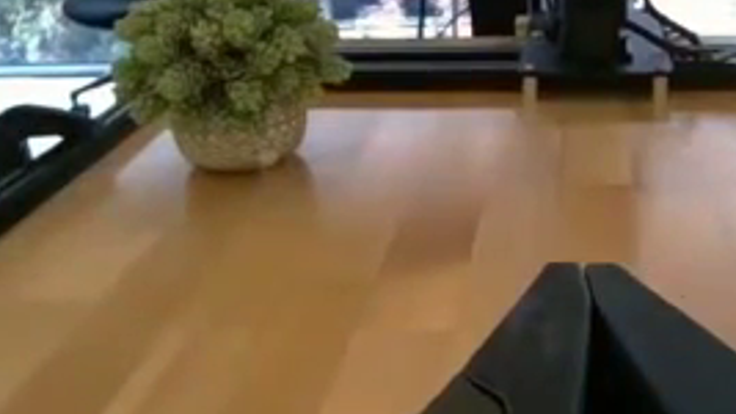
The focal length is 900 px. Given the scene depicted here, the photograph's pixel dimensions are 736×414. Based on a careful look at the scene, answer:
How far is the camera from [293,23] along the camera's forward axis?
0.582 meters

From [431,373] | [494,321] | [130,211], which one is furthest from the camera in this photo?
[130,211]

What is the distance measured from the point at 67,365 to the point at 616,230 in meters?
0.293

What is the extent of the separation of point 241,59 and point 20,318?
0.194 meters

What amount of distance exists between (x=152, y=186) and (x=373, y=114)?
18.7 cm

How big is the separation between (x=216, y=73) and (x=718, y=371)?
0.513 meters

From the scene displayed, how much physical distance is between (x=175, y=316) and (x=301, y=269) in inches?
2.80

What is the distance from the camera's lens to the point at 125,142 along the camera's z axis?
70.0cm

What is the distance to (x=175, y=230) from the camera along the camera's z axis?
55.2 cm

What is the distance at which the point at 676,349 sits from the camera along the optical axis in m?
0.078

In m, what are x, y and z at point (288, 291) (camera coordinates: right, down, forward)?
(-0.039, 0.043, 0.474)

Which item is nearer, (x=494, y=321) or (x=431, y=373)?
(x=431, y=373)

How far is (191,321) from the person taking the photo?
0.457 meters

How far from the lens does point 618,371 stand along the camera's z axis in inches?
3.29

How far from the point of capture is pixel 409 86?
2.547ft

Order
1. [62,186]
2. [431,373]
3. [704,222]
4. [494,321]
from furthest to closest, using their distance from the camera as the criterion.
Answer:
[62,186] > [704,222] > [494,321] > [431,373]

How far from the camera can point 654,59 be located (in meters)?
0.720

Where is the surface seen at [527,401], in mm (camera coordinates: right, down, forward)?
(13, 15, 70)

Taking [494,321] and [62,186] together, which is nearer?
[494,321]

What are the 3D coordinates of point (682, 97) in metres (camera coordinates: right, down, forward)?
(0.256, -0.088, 0.698)

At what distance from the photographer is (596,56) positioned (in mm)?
715

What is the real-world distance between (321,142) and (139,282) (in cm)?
21.4

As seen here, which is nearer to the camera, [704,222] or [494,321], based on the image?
[494,321]
